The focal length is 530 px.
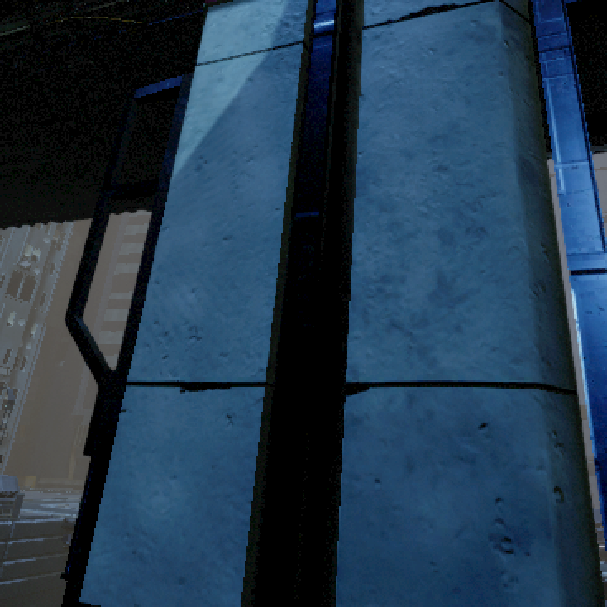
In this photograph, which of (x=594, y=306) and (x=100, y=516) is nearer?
(x=594, y=306)

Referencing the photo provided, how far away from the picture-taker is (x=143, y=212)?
73.7m

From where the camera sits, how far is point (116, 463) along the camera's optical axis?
2.63 meters

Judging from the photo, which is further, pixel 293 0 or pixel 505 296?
pixel 293 0

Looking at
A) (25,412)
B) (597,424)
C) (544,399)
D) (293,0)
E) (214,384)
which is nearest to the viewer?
(544,399)

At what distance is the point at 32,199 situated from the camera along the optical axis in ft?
37.5

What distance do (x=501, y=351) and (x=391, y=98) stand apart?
4.64ft

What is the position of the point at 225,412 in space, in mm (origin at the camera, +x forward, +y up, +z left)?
(2483, -464, 335)

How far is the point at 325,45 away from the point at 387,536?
2369 mm

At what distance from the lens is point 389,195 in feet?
8.10

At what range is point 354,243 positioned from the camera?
2.47 metres

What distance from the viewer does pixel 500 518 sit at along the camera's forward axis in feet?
6.36

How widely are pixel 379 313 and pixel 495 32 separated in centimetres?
159

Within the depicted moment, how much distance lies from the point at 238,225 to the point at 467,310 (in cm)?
125

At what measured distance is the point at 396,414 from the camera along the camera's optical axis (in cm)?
218

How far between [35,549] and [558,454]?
37.3 metres

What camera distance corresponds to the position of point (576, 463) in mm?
2018

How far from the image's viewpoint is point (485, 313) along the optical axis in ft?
7.03

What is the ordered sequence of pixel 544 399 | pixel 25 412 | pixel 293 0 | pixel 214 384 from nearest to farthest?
1. pixel 544 399
2. pixel 214 384
3. pixel 293 0
4. pixel 25 412

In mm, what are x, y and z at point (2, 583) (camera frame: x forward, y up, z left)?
(31484, -14300, 15647)

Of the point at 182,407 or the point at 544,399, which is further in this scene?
the point at 182,407

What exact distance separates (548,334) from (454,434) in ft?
1.80

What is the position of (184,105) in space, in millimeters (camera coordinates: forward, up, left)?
(3673, 1430, 843)
